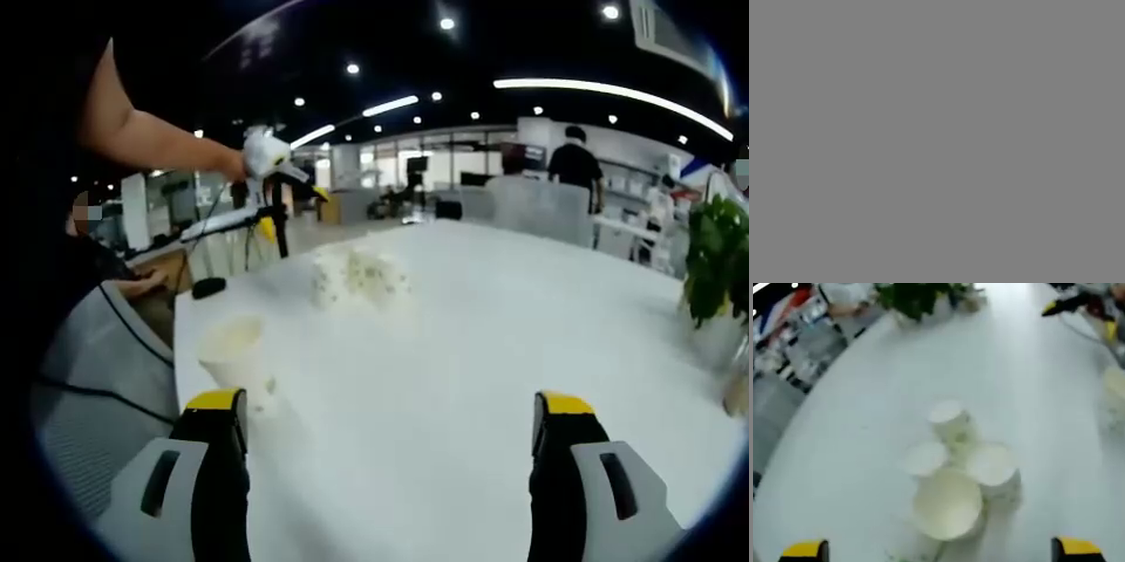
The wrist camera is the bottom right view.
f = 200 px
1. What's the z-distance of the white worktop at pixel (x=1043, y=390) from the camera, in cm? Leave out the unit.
33.8
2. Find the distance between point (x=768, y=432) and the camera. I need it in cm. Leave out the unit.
64.3
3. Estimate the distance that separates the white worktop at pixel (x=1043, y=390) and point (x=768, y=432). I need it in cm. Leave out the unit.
103.0
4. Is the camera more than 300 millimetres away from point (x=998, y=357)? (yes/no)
yes
